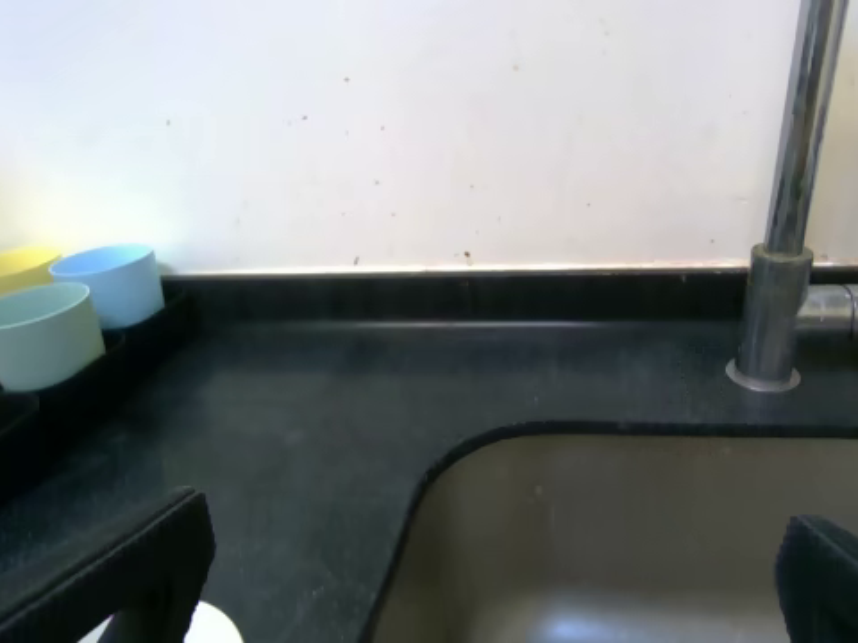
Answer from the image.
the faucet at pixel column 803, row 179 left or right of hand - right
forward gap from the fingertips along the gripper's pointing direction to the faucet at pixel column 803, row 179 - 28 centimetres
